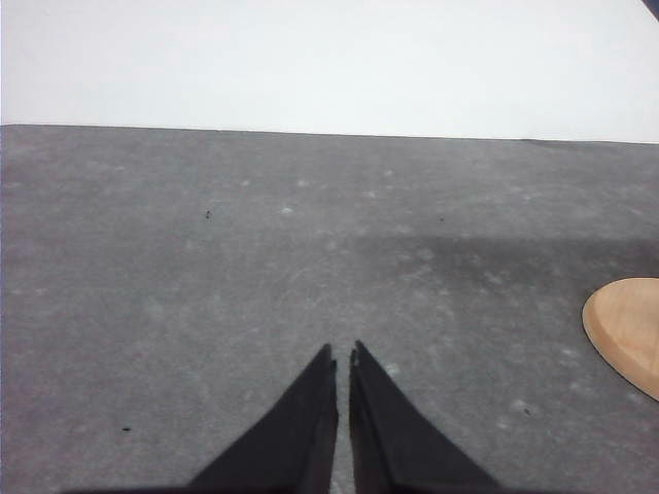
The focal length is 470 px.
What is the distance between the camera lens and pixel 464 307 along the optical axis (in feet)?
1.169

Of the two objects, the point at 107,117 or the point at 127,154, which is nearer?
the point at 127,154

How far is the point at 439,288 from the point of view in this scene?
376 mm

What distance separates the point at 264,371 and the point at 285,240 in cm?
16.3

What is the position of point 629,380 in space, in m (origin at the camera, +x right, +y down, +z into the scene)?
(0.181, 0.085, 0.297)

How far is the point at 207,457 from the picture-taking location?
23.3 cm

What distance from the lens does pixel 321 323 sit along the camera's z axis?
0.328 metres

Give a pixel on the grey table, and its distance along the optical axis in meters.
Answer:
(207, 310), 0.333 meters

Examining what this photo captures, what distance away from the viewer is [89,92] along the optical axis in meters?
0.648

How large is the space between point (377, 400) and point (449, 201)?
0.455 metres

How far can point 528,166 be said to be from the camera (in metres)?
0.642

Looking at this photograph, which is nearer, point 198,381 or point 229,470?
point 229,470

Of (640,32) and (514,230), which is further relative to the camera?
(640,32)

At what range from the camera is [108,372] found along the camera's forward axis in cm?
27.8

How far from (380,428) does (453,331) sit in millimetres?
256

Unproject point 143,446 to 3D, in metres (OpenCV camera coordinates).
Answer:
(-0.100, 0.101, 0.237)

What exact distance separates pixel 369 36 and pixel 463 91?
6.45 inches

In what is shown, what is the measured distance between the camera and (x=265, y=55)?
646 millimetres
